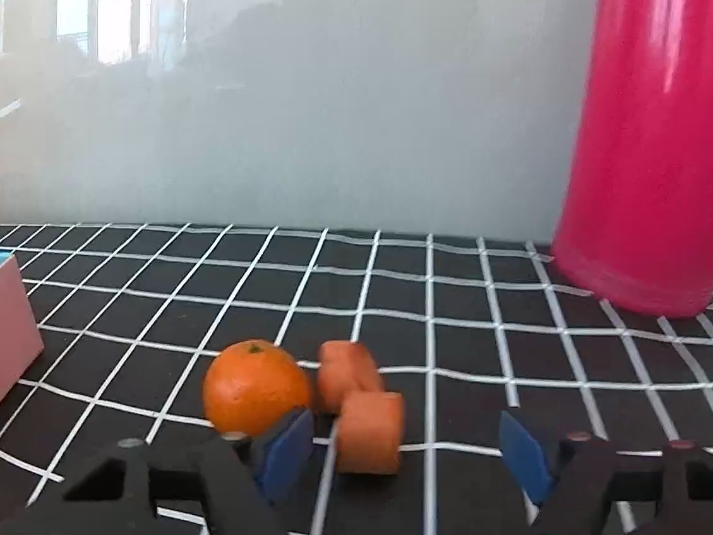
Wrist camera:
Scanning the photo from the right edge inward, does the small orange @ column 252, row 383 show up earlier than the orange carrot chunk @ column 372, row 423?
[a] yes [b] no
Answer: b
Which direction, left or right as seen in the image, should the small orange @ column 252, row 383 be nudged to get it closer to the orange carrot chunk?
[a] left [b] right
Answer: b
